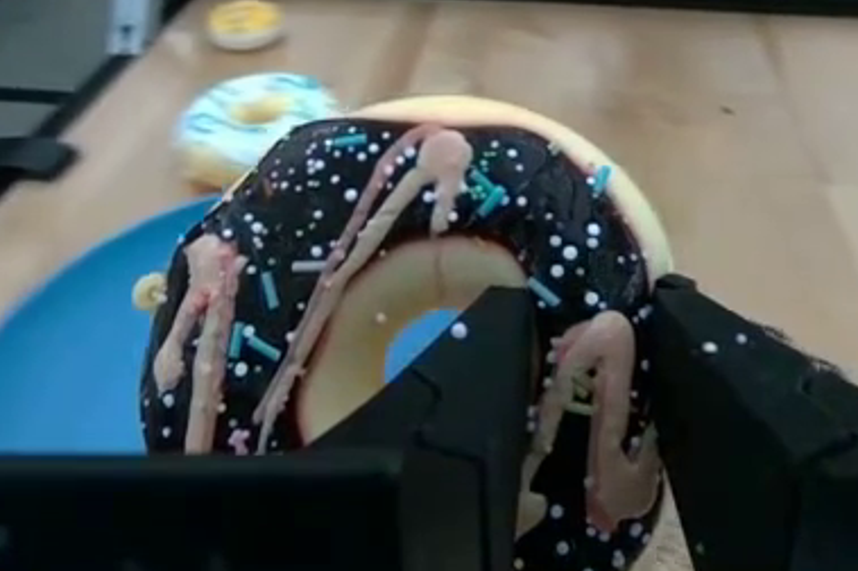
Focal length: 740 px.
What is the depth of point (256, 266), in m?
0.099
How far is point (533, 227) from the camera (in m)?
0.098
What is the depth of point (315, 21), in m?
0.526
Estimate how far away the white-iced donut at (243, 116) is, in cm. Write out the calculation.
Actual size ≈ 8.0 cm
Opposite edges: (181, 162), (310, 78)
Size in pixels = sqrt((310 - 181)^2 + (162 - 78)^2) = 154 px
Depth = focal length * actual size / size in pixels = 740 * 8.0 / 154 = 38.4 cm
